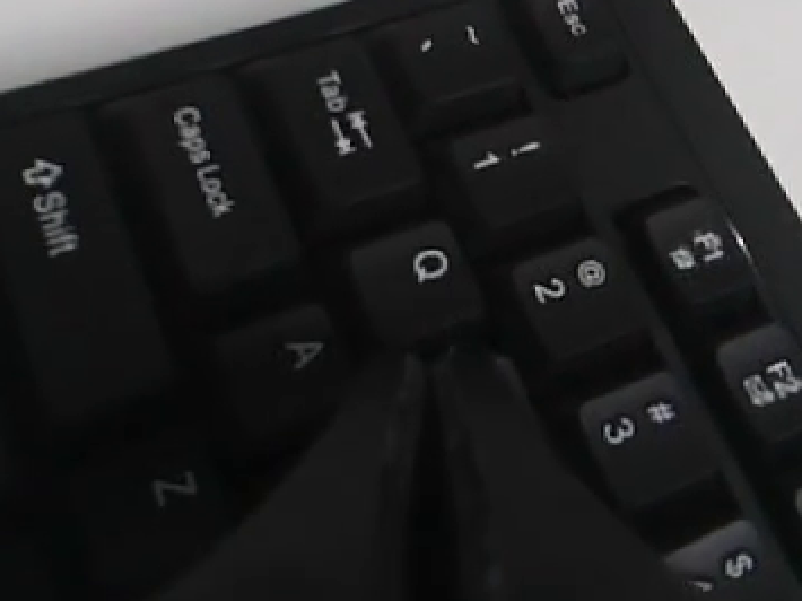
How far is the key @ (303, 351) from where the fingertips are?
2.3 cm
